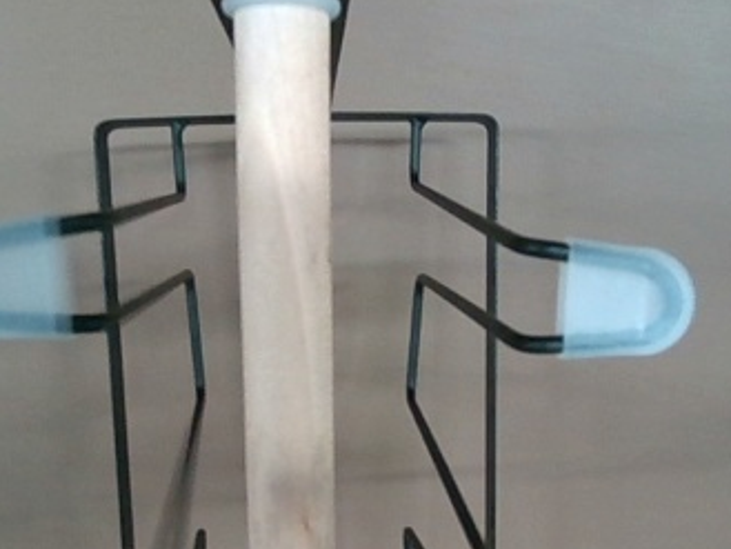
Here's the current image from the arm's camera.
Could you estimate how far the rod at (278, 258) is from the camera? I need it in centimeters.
12.6 cm
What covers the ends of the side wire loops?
Translucent light blue-white caps
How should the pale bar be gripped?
Across its narrow width, avoiding the wires
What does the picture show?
A pale, wood-like bar runs down the middle of a black wire frame with light blue-white tips, against a plain greyish surface.
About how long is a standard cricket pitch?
About 20 metres (22 yards)
